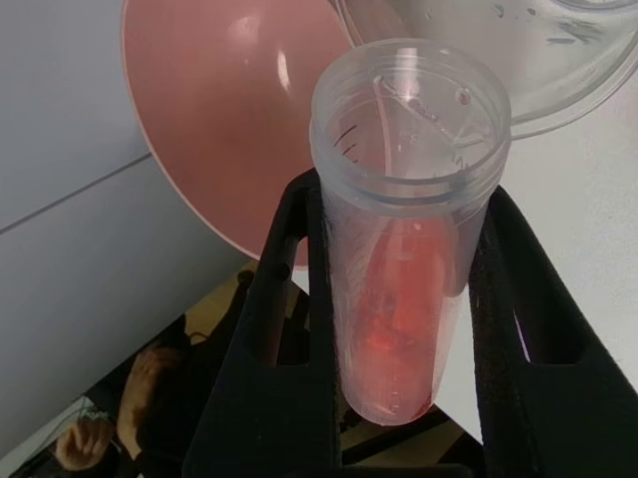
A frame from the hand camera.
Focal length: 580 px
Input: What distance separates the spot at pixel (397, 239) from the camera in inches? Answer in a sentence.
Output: Its depth is about 4.1 in.
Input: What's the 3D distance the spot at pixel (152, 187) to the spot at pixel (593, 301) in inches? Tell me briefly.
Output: About 14.4 in, straight-line.
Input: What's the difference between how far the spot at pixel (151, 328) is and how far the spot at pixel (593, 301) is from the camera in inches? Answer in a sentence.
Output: It's 18.4 in deeper.
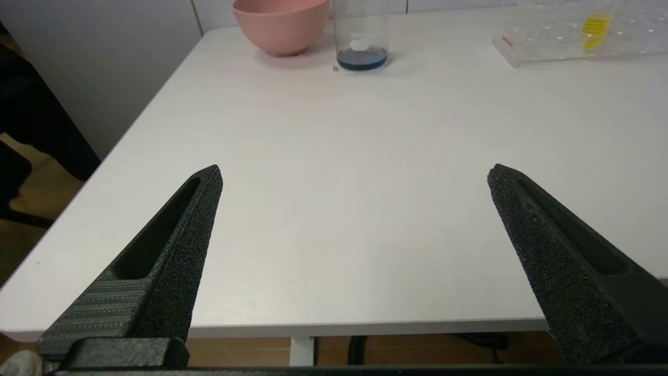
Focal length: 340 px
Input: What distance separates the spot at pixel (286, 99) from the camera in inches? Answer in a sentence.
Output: Its depth is about 16.9 in.
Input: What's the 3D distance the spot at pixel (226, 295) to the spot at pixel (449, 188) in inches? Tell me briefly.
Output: About 8.1 in, straight-line.
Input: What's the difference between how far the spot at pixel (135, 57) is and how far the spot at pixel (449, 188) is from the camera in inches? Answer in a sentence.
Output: It's 16.2 in deeper.
